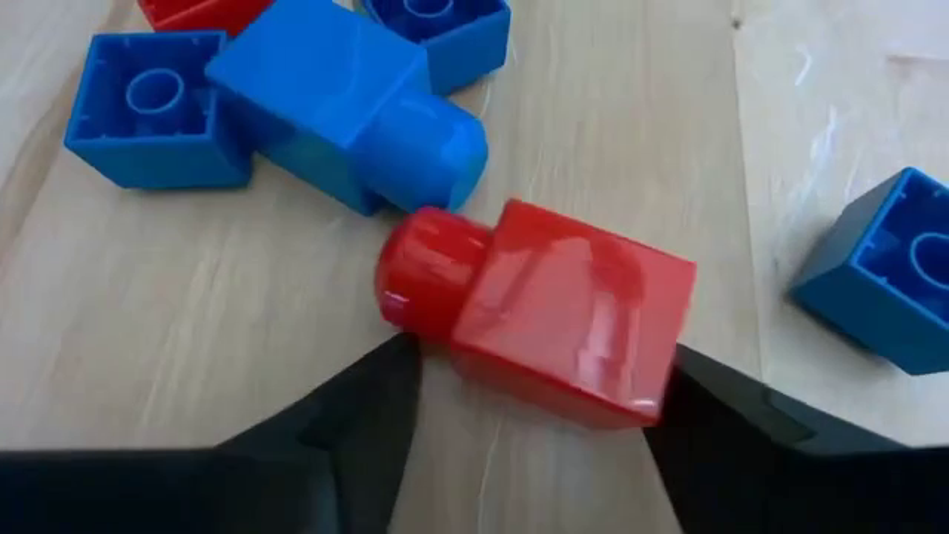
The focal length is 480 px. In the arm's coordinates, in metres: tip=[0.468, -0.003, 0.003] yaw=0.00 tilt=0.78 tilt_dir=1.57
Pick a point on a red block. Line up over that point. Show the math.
Red block: pixel (552, 298)
Spot straight below the gripper: (522, 350)
Error right in the picture ≈ 0.003 m
Error up in the picture ≈ 0.002 m
Picture right, in the arm's axes = (cos(yaw), sin(yaw)) = (cos(0.00), sin(0.00)) = (1.000, 0.000)
Picture up, in the arm's axes = (-sin(yaw), cos(yaw)) = (0.000, 1.000)
Move = error right × picture right + error up × picture up = 0.003 × (1.000, 0.000) + 0.002 × (0.000, 1.000) = (0.003, 0.002) m
New position = tip + move = (0.468, -0.003) + (0.003, 0.002) = (0.471, -0.001) m
Distance to move = √(0.003² + 0.002²) = 0.004 m
Lined up to begin with (within 0.02 m)? 0.004 < 0.02, so yes
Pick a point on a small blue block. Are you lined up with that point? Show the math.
Small blue block: pixel (460, 28)
Spot straight below the gripper: (522, 350)
Error right in the picture ≈ -0.015 m
Error up in the picture ≈ 0.074 m
Picture right, in the arm's axes = (cos(yaw), sin(yaw)) = (cos(0.00), sin(0.00)) = (1.000, 0.000)
Picture up, in the arm's axes = (-sin(yaw), cos(yaw)) = (0.000, 1.000)
Move = error right × picture right + error up × picture up = -0.015 × (1.000, 0.000) + 0.074 × (0.000, 1.000) = (-0.015, 0.074) m
New position = tip + move = (0.468, -0.003) + (-0.015, 0.074) = (0.453, 0.071) m
Distance to move = √((-0.015)² + 0.074²) = 0.076 m
Lined up (within 0.02 m)? 0.076 ≥ 0.02, so no
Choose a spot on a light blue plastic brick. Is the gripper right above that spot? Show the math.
Light blue plastic brick: pixel (321, 76)
Spot straight below the gripper: (522, 350)
Error right in the picture ≈ -0.044 m
Error up in the picture ≈ 0.051 m
Picture right, in the arm's axes = (cos(yaw), sin(yaw)) = (cos(0.00), sin(0.00)) = (1.000, 0.000)
Picture up, in the arm's axes = (-sin(yaw), cos(yaw)) = (0.000, 1.000)
Move = error right × picture right + error up × picture up = -0.044 × (1.000, 0.000) + 0.051 × (0.000, 1.000) = (-0.044, 0.051) m
New position = tip + move = (0.468, -0.003) + (-0.044, 0.051) = (0.424, 0.048) m
Distance to move = √((-0.044)² + 0.051²) = 0.067 m
Lined up (within 0.02 m)? 0.067 ≥ 0.02, so no
